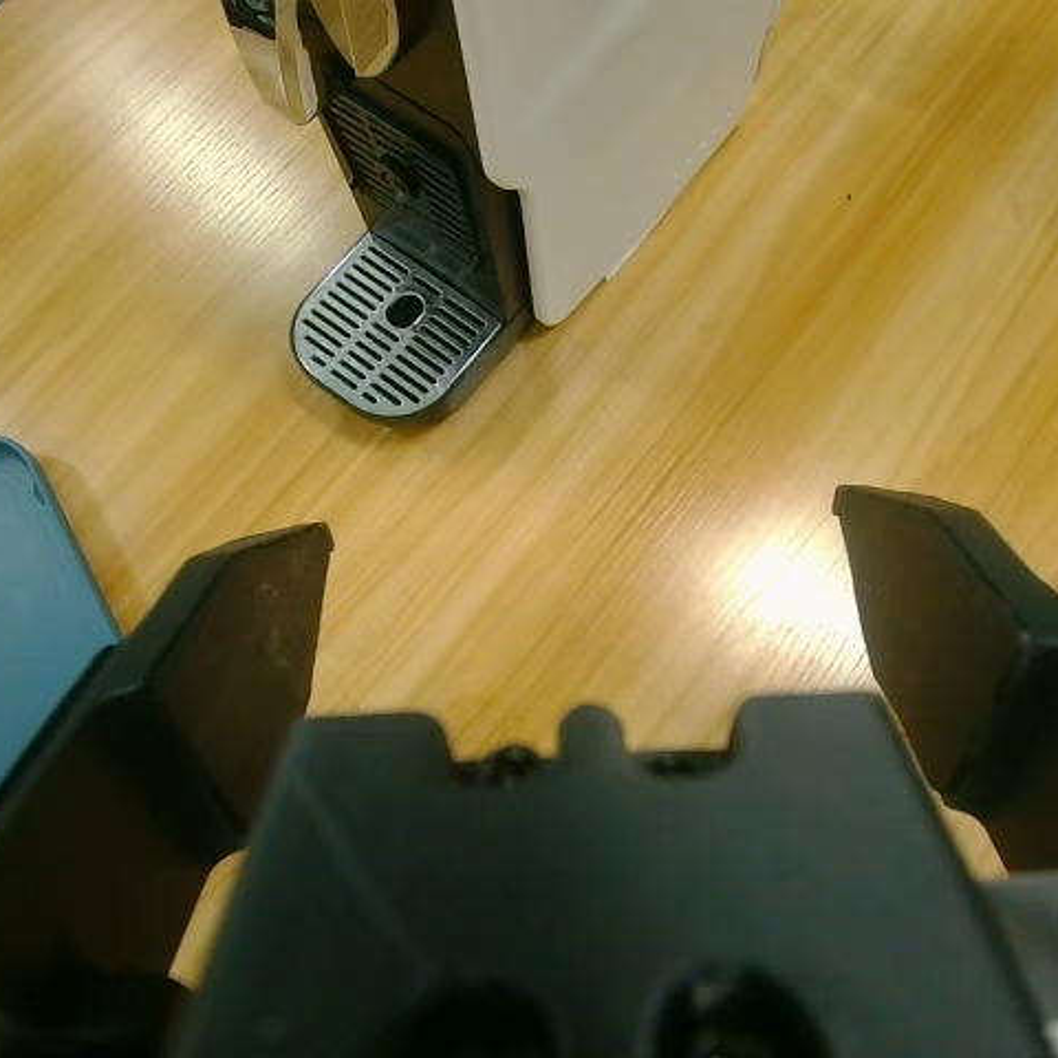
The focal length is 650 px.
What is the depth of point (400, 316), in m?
0.308
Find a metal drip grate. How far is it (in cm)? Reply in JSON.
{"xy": [389, 336], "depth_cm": 30.6}
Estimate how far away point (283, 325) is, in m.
0.333
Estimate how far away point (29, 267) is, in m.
0.340
